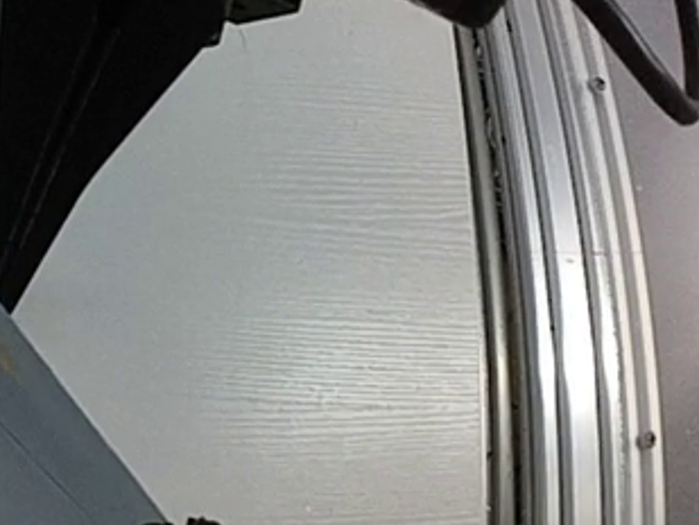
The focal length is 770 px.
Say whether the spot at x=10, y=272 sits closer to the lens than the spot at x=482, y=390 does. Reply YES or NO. YES.
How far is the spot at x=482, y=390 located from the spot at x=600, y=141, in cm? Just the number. 19.1
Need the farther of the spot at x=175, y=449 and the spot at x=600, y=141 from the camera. spot at x=600, y=141
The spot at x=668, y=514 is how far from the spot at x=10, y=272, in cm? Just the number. 45.0
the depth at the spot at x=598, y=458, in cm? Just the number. 45.1
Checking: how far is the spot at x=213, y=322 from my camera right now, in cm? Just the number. 41.7
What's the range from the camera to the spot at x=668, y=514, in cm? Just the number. 45.6
